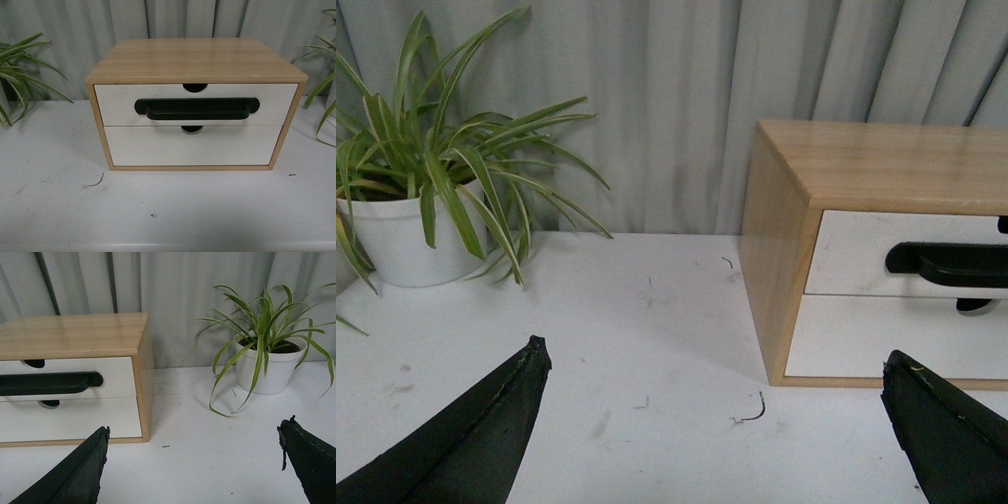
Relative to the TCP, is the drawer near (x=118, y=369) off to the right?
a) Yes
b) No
b
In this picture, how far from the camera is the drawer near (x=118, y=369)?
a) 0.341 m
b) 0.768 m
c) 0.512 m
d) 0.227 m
a
